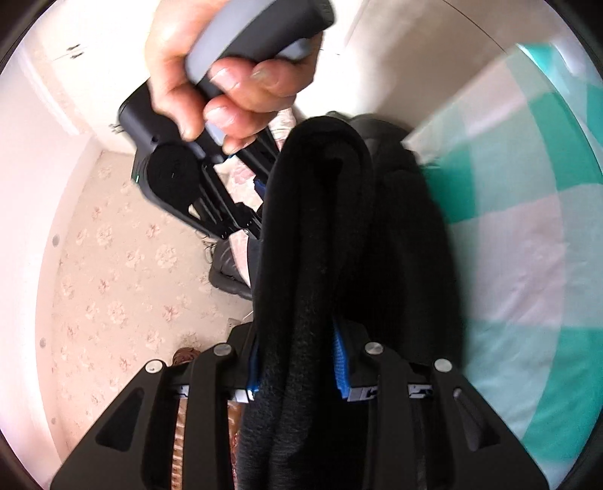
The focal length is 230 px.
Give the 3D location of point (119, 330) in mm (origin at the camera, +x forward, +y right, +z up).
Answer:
(1256, -1367, -629)

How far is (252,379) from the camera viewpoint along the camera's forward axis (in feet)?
0.23

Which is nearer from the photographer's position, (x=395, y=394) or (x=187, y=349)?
(x=395, y=394)

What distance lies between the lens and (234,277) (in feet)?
4.21

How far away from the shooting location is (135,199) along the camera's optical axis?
4.740 feet

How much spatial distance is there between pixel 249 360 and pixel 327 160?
9.4cm

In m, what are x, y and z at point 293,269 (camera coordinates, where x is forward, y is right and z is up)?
(0.091, -0.003, -0.009)

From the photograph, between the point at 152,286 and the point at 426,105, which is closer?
the point at 426,105

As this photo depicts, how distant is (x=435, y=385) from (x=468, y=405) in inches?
0.60

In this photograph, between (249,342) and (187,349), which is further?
(187,349)

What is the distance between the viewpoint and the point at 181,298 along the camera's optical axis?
4.747ft

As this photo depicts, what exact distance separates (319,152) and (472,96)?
108mm

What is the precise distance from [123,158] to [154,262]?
99.1cm

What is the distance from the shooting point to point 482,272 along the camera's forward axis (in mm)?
81

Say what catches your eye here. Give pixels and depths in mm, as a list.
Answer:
- black pants (339,226): 98 mm

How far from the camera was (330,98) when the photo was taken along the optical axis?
0.80 meters

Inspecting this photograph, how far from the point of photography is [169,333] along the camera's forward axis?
1.37m

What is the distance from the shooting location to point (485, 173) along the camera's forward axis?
8.4 centimetres
